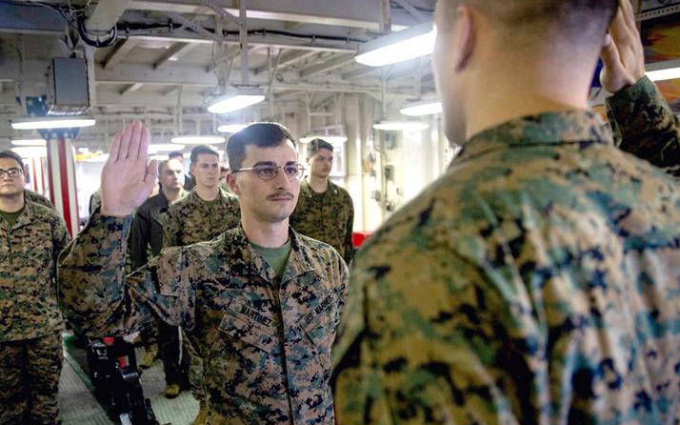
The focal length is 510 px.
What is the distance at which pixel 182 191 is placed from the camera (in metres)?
5.72

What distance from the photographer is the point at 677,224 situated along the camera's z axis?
0.81 meters

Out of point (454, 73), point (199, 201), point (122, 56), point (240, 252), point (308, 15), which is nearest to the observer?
point (454, 73)

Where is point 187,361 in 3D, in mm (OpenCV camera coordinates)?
(-1373, 1338, 4522)

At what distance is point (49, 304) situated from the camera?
3.43 meters

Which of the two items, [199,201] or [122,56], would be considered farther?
[122,56]

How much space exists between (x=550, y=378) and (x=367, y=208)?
11651 millimetres

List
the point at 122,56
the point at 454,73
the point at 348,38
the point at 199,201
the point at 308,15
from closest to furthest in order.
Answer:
the point at 454,73, the point at 199,201, the point at 308,15, the point at 348,38, the point at 122,56

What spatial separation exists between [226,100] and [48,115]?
2.22 meters

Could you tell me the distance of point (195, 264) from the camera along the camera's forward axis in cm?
173

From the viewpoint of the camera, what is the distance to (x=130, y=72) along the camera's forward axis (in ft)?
29.0

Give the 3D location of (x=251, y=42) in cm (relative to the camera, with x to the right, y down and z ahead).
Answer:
(-102, -196, 600)

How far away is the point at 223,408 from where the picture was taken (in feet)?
5.61

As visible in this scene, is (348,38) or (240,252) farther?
(348,38)

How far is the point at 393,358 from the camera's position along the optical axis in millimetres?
656

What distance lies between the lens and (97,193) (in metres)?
6.11

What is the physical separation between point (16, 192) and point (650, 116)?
3684 mm

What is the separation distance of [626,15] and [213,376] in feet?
5.11

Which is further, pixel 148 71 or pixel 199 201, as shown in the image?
pixel 148 71

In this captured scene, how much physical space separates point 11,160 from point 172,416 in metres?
2.31

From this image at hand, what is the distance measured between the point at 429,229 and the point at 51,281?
11.7ft

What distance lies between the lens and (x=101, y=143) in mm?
18966

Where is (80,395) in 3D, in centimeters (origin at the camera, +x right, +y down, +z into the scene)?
(-238, 168, 458)
